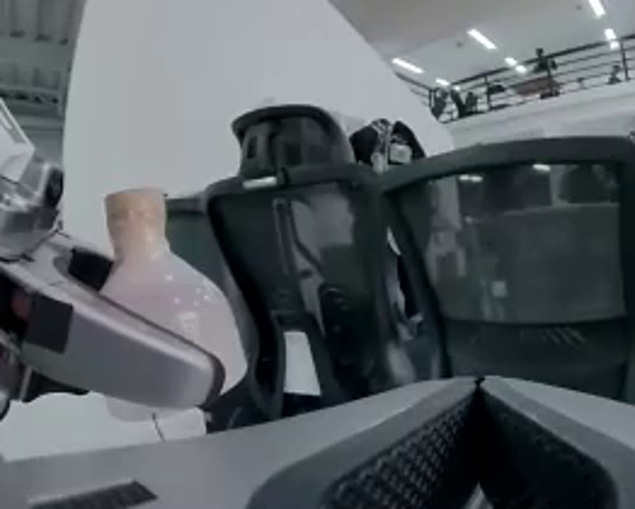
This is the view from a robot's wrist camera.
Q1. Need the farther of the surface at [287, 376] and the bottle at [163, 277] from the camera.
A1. The surface at [287, 376].

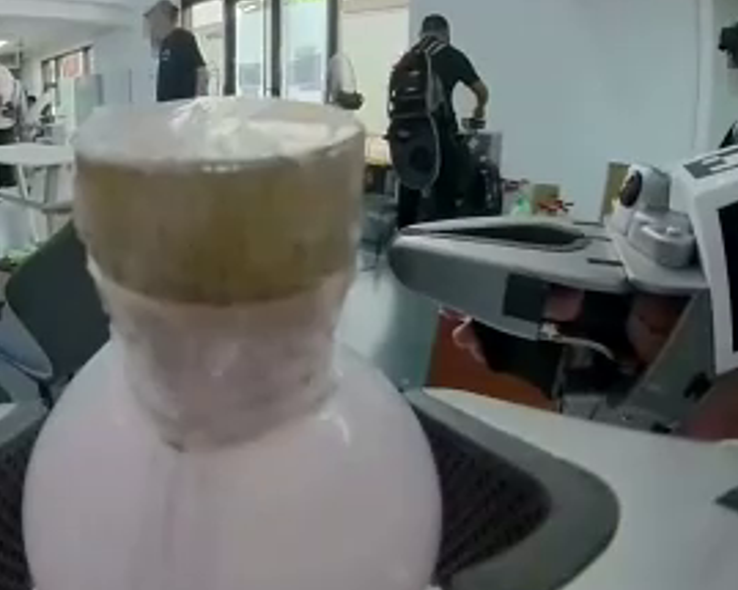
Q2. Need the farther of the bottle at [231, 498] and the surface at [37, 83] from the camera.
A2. The surface at [37, 83].

